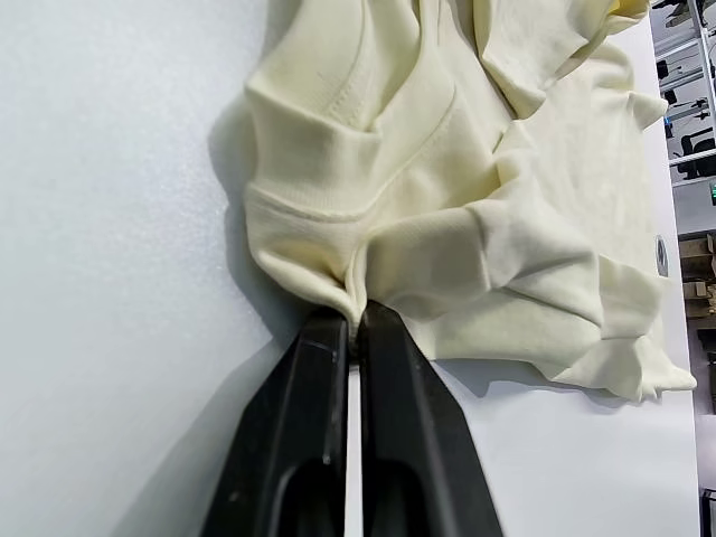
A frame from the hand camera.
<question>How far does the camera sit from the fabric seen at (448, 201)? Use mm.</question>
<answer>104 millimetres from the camera.</answer>
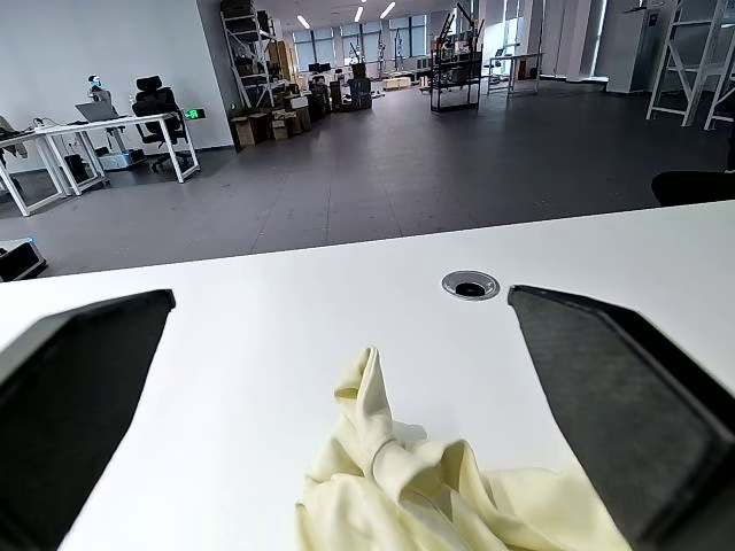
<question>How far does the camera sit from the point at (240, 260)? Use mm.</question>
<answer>554 millimetres from the camera.</answer>
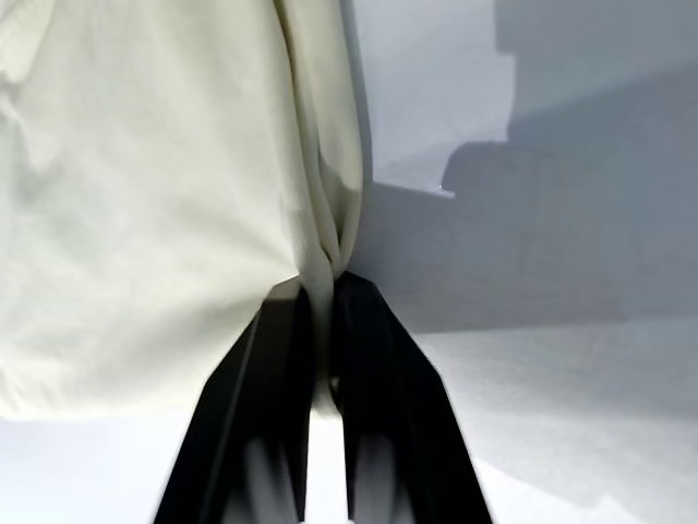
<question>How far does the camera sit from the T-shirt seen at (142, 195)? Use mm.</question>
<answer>120 millimetres from the camera.</answer>
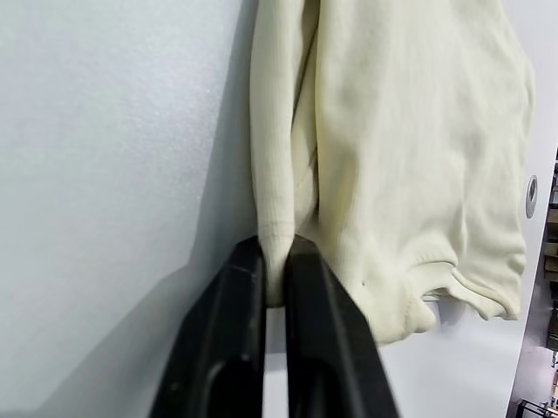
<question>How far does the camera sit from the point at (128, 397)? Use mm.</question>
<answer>76 millimetres from the camera.</answer>
